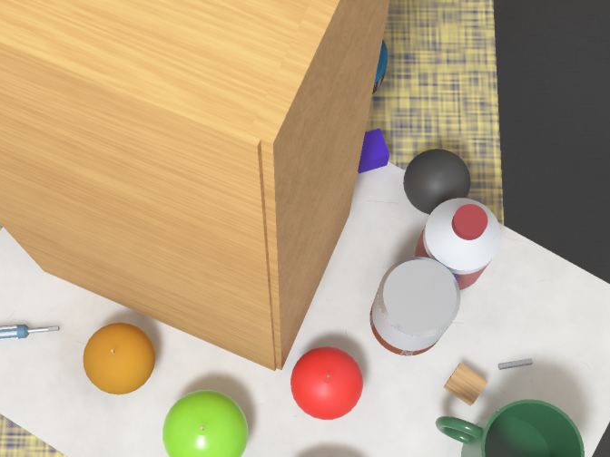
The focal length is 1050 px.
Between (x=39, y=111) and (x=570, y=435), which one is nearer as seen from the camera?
(x=39, y=111)

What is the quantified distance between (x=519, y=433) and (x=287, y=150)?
61.6cm

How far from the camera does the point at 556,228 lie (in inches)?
77.32

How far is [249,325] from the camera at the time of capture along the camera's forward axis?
84.8 centimetres

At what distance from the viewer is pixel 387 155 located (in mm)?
1064

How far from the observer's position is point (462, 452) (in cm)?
100.3

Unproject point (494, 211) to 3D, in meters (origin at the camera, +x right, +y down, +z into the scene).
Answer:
(0.194, -0.017, 1.082)

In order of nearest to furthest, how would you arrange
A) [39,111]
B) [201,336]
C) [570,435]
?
[39,111] < [570,435] < [201,336]

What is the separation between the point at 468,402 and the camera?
3.322 ft

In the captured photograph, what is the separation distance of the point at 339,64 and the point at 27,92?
6.19 inches

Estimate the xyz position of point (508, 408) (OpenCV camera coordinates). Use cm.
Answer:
(18.0, 15.9, 93.2)

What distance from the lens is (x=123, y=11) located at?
0.456 metres

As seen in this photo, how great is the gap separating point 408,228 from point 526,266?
0.410 ft

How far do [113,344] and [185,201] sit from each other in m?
0.436

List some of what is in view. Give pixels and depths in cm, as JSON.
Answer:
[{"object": "can", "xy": [414, 306], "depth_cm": 93.9}, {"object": "block", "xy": [373, 151], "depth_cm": 106.5}]

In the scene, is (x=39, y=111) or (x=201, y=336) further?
(x=201, y=336)

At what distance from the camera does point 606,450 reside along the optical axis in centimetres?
184.9

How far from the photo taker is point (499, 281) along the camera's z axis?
1060 millimetres
